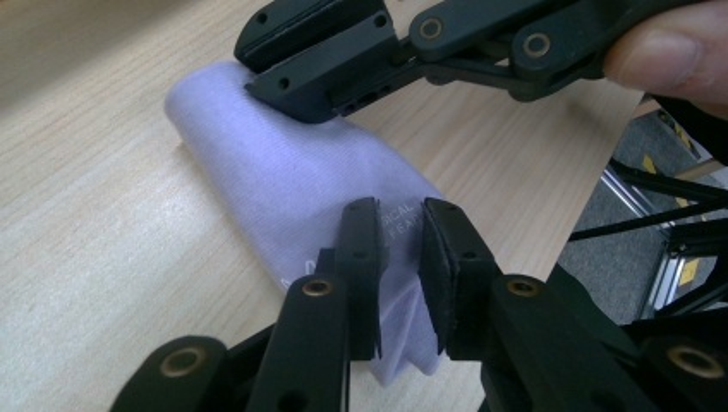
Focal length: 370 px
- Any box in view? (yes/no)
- No.
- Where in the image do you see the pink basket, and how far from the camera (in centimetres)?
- Not in the image.
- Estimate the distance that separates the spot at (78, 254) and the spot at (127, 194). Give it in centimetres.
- Approximately 2.0 cm.
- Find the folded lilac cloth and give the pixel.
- (284, 184)
